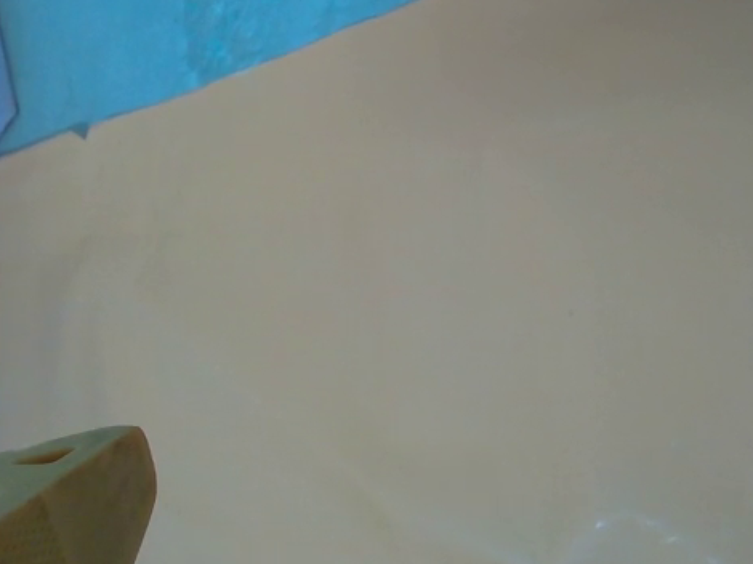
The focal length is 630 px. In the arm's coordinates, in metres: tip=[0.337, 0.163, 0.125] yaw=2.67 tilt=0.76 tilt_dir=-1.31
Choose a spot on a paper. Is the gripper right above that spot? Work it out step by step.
Paper: pixel (471, 302)
Where the gripper would land: (669, 365)
Gap right in the image ≈ -0.069 m
Gap up in the image ≈ 0.016 m
Image right, in the arm's axes = (cos(yaw), sin(yaw)) = (cos(2.67), sin(2.67)) = (-0.891, 0.454)
Image up, in the arm's axes = (-sin(yaw), cos(yaw)) = (-0.454, -0.891)
Move = gap right × image right + gap up × image up = -0.069 × (-0.891, 0.454) + 0.016 × (-0.454, -0.891) = (0.054, -0.046) m
Target = tip + move = (0.337, 0.163) + (0.054, -0.046) = (0.391, 0.117) m
Length of the move = √(0.054² + (-0.046)²) = 0.071 m
Lined up (within 0.02 m)? 0.071 ≥ 0.02, so no
